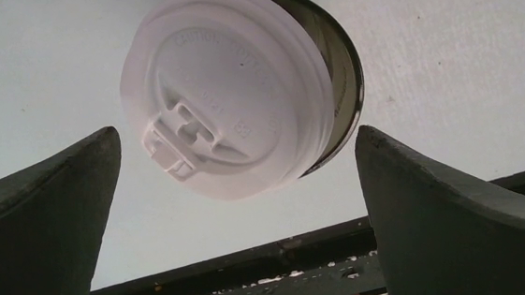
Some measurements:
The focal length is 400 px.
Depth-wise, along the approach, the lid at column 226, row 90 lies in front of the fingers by 1.3 centimetres.
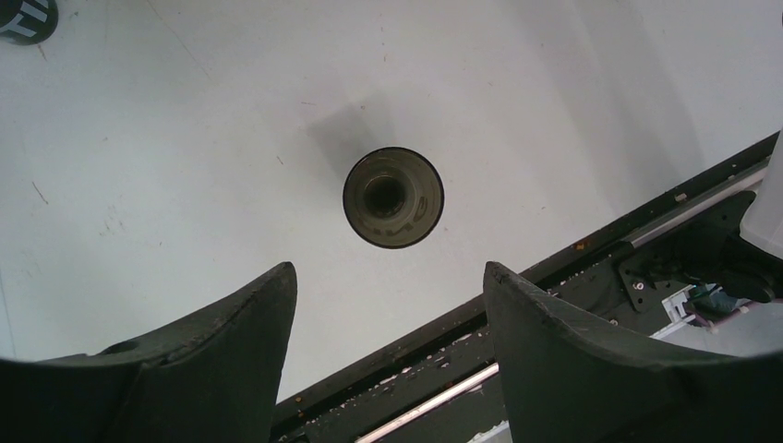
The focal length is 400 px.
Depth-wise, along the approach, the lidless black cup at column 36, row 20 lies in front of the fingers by 28.5 centimetres.
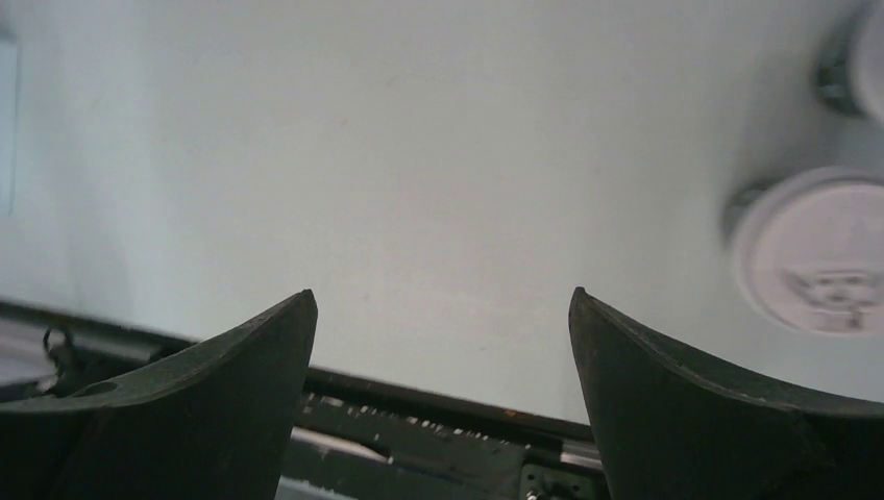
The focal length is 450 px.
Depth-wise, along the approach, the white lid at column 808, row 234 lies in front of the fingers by 6.4 centimetres.
